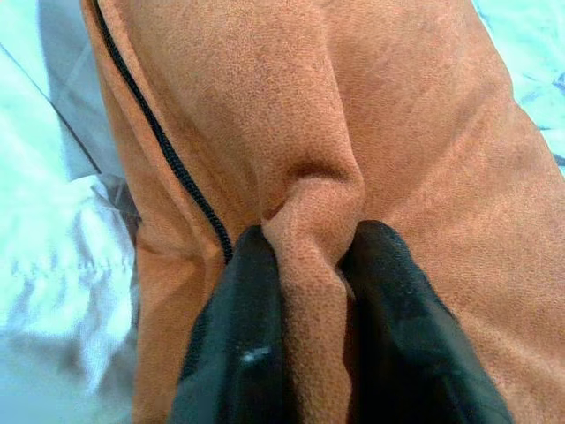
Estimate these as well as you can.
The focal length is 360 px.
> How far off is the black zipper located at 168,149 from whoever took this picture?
0.112m.
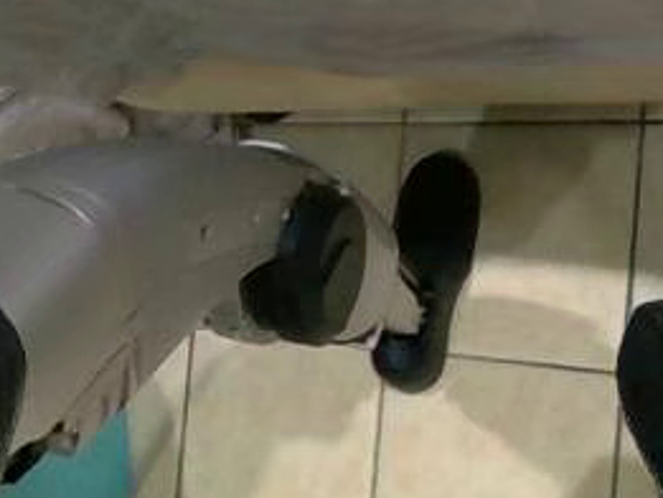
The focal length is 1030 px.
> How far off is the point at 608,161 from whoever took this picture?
0.723m.
